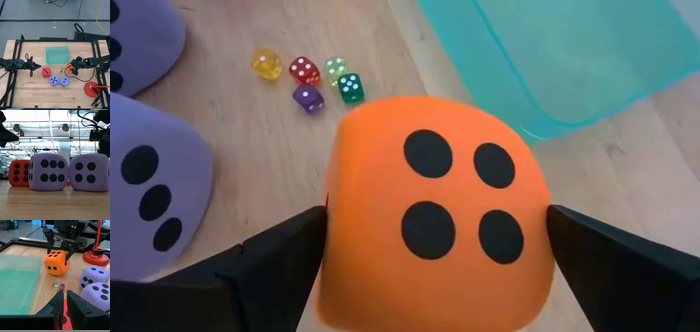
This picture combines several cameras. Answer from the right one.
Operator: How far is the spot at column 680, row 165 from me, looking through this camera? Use m. Format: JSON
Robot: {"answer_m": 0.161}
Operator: I'd like the distance from the camera to the orange die at pixel column 432, row 212. Use m. Format: JSON
Robot: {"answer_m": 0.088}
Operator: Along the viewing direction, how far away is the spot at column 380, row 75? Use m. Format: JSON
Robot: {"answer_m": 0.156}
